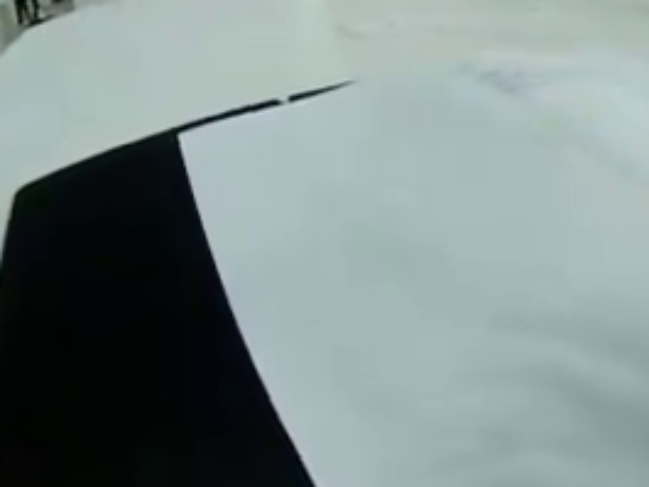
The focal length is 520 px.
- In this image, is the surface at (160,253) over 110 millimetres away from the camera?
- Yep.
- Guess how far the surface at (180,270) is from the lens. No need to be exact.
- 21 centimetres from the camera.
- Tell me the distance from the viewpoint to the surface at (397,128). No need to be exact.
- Its depth is about 28 centimetres.
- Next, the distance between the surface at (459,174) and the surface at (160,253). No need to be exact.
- Somewhere around 14 centimetres.
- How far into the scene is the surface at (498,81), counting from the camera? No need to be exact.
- 32 centimetres, roughly.
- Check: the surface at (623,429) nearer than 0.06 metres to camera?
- Nope.
